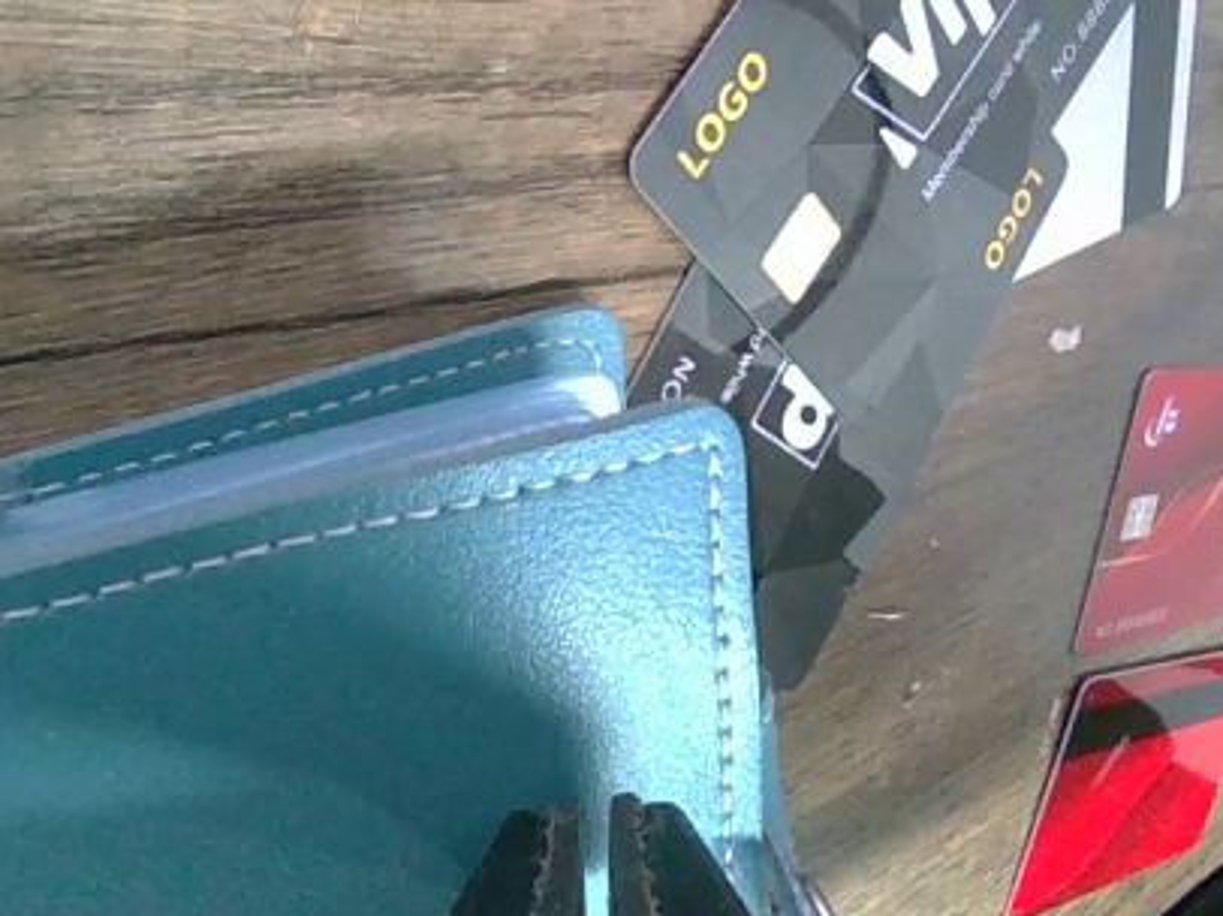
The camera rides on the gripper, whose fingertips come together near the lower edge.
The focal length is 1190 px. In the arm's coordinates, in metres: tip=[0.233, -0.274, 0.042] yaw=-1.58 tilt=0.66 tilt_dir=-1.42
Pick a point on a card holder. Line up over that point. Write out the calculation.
Card holder: at (140, 787)
Going straight down, the gripper lands at: (590, 867)
Offset right in the picture ≈ -0.030 m
Offset up in the picture ≈ 0.016 m
Picture right, in the arm's axes = (cos(yaw), sin(yaw)) = (cos(-1.58), sin(-1.58)) = (-0.009, -1.000)
Picture up, in the arm's axes = (-sin(yaw), cos(yaw)) = (1.000, -0.009)
Move = offset right × picture right + offset up × picture up = -0.030 × (-0.009, -1.000) + 0.016 × (1.000, -0.009) = (0.016, 0.030) m
Goal = tip + move = (0.233, -0.274) + (0.016, 0.030) = (0.249, -0.244) m
Length of the move = √(0.016² + 0.030²) = 0.034 m
Lined up before moving (within 0.02 m)? 0.034 ≥ 0.02, so no
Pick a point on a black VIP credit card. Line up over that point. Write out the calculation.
Black VIP credit card: at (935, 100)
Going straight down, the gripper lands at: (590, 867)
Offset right in the picture ≈ 0.080 m
Offset up in the picture ≈ 0.056 m
Picture right, in the arm's axes = (cos(yaw), sin(yaw)) = (cos(-1.58), sin(-1.58)) = (-0.009, -1.000)
Picture up, in the arm's axes = (-sin(yaw), cos(yaw)) = (1.000, -0.009)
Move = offset right × picture right + offset up × picture up = 0.080 × (-0.009, -1.000) + 0.056 × (1.000, -0.009) = (0.055, -0.081) m
Goal = tip + move = (0.233, -0.274) + (0.055, -0.081) = (0.288, -0.355) m
Length of the move = √(0.055² + (-0.081)²) = 0.098 m
Lined up before moving (within 0.02 m)? 0.098 ≥ 0.02, so no
